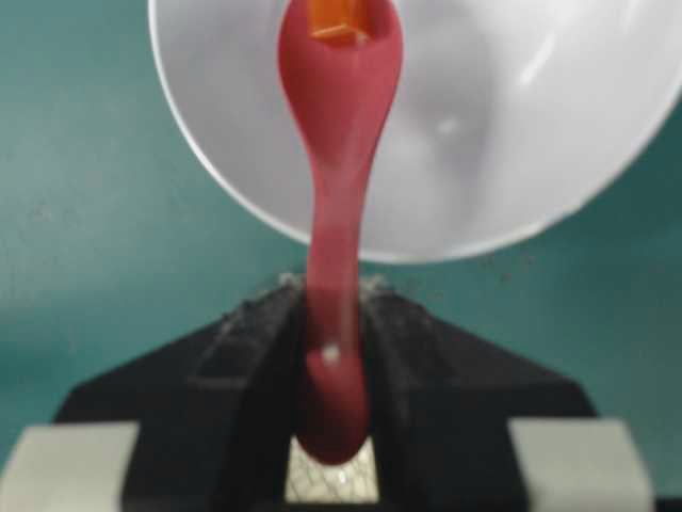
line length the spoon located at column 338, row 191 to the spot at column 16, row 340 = 22 cm
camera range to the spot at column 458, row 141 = 24 cm
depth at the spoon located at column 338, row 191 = 17 cm
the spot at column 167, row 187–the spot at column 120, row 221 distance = 3 cm
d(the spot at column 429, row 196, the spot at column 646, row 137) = 7 cm
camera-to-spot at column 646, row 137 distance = 17 cm
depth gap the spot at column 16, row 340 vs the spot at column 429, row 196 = 10 cm
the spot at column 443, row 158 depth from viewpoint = 24 cm
